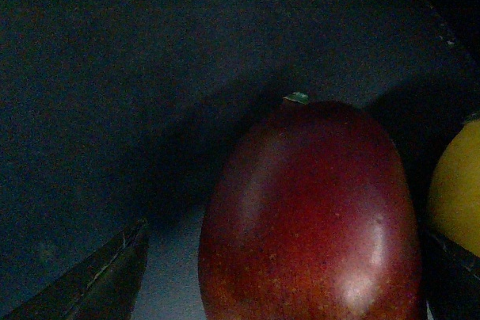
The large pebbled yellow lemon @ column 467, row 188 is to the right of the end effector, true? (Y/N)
Y.
